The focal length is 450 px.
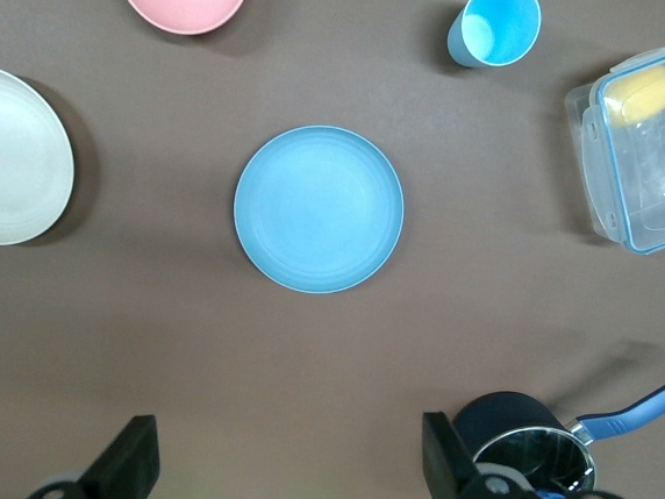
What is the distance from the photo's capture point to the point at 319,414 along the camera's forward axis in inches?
24.37

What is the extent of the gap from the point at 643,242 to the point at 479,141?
0.217 metres

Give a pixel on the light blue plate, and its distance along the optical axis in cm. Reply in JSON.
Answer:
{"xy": [319, 208], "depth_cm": 55.0}

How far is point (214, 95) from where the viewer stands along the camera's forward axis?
1.693ft

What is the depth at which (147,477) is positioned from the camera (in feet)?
0.450

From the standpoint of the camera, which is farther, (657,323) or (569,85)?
(657,323)

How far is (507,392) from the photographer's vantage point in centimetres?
62.4

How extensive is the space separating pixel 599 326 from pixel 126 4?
706 millimetres

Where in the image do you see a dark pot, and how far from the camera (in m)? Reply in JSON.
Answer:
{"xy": [521, 440], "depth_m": 0.597}

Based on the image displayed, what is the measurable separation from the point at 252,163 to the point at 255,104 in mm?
68

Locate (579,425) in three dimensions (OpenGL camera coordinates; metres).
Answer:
(0.311, -0.221, -0.566)

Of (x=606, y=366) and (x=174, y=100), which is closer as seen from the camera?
(x=174, y=100)

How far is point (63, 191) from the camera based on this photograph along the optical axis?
1.661 feet

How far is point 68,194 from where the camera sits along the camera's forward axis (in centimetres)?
50.6

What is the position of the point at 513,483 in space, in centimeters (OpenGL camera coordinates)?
(4.2, -5.5, -10.5)

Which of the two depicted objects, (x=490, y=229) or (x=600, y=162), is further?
(x=490, y=229)

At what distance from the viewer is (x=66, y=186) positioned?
0.505 m

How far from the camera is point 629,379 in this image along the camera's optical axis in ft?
2.072

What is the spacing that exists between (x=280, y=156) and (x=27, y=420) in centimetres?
50.0
